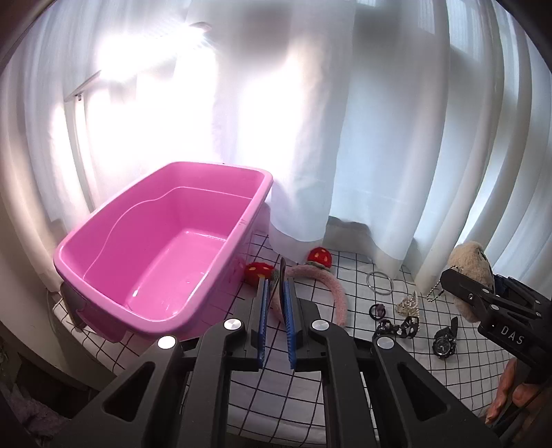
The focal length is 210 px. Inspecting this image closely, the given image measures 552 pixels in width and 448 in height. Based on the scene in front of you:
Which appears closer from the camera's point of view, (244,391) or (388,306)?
(244,391)

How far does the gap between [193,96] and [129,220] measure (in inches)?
10.63

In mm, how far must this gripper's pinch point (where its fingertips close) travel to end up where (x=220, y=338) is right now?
65

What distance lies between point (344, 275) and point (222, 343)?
0.434m

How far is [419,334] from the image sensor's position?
0.335 meters

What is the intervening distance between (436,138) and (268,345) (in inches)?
17.72

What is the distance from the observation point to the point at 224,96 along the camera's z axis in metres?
0.341

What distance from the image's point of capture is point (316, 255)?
452mm

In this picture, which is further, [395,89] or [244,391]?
[395,89]

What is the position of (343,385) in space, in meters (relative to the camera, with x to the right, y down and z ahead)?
(0.019, 0.044, 0.046)

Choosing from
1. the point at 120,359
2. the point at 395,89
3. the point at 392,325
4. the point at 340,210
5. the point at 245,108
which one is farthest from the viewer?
the point at 340,210

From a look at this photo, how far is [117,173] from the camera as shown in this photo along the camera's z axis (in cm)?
44.0

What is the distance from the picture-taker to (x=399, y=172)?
341 millimetres

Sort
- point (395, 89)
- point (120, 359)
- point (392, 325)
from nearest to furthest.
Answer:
1. point (120, 359)
2. point (395, 89)
3. point (392, 325)

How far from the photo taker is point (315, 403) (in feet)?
0.788

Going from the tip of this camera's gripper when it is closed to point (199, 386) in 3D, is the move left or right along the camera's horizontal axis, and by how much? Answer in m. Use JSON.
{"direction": "left", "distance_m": 0.021}

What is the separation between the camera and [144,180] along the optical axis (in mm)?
353

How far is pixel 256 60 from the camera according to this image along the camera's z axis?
31.2 centimetres

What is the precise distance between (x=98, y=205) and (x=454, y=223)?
828mm

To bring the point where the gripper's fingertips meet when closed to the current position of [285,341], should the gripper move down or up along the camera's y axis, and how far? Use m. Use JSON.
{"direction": "down", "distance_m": 0.155}

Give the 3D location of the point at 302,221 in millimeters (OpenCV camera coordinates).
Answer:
(50, -18, 407)

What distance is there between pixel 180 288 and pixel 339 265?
1.169ft

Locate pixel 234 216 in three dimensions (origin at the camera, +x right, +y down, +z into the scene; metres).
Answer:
(-0.094, -0.032, 0.464)

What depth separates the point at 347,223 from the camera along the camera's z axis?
481 mm

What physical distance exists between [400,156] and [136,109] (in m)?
0.581

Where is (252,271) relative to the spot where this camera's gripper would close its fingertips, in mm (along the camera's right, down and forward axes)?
(-47, 43, 271)

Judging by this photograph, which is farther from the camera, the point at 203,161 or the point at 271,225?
the point at 271,225
